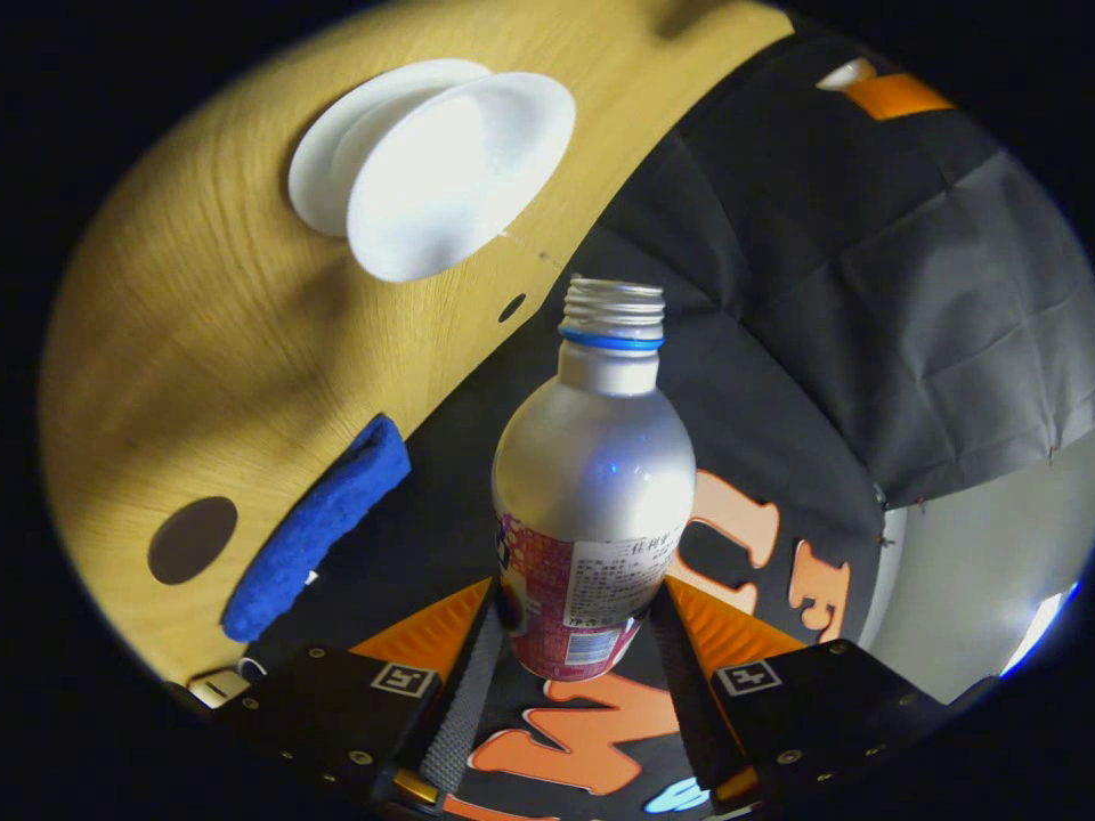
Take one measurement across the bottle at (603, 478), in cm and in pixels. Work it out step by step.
Real size ~ 5.1 cm
Edge pixels: (492, 478), (695, 478)
Size in pixels = 695 - 492 = 203 px
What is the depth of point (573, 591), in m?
0.09
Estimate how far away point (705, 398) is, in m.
0.59
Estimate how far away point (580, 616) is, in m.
0.09
